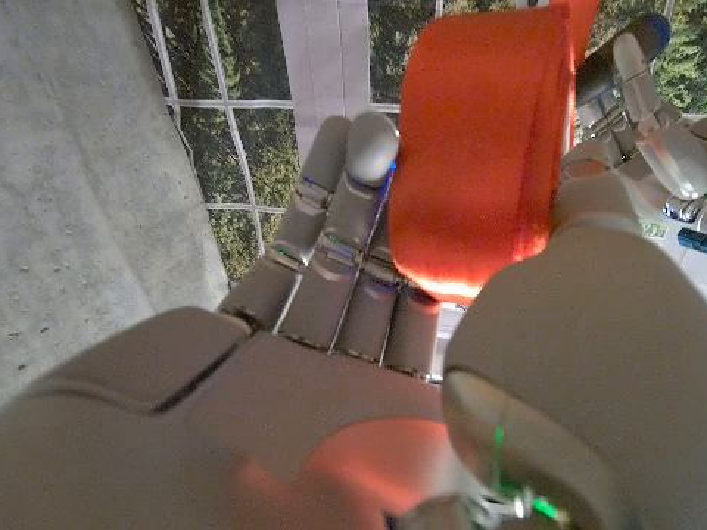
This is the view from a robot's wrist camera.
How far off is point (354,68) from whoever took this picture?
23.3 in
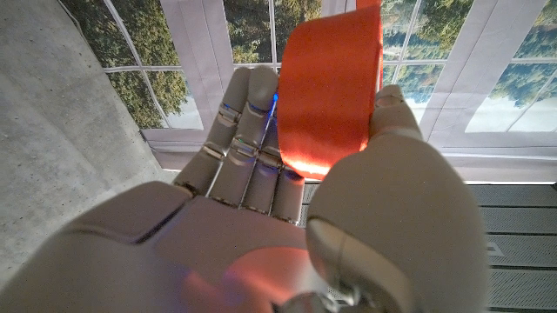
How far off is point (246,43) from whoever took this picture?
20.1 in
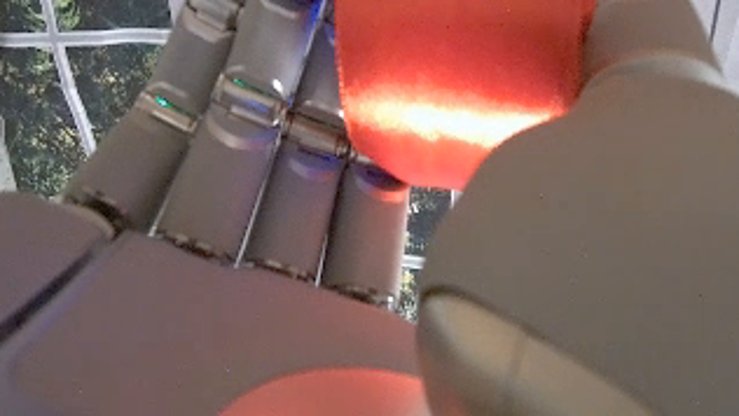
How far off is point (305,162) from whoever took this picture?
4.5 in
